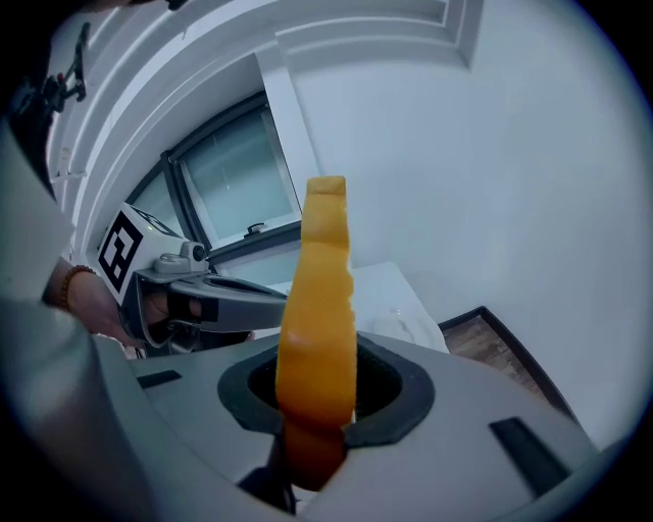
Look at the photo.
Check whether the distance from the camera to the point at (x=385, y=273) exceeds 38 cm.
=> Yep.
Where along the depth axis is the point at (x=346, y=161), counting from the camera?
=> 54.1 cm, roughly.
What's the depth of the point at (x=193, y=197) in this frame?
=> About 86.1 cm.
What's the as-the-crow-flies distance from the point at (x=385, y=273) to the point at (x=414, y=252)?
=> I'd say 28.4 cm.
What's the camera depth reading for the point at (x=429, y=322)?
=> 28.1 cm.
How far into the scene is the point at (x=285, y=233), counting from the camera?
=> Approximately 89.5 cm.
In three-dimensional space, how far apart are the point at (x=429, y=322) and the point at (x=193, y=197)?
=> approx 144.2 cm
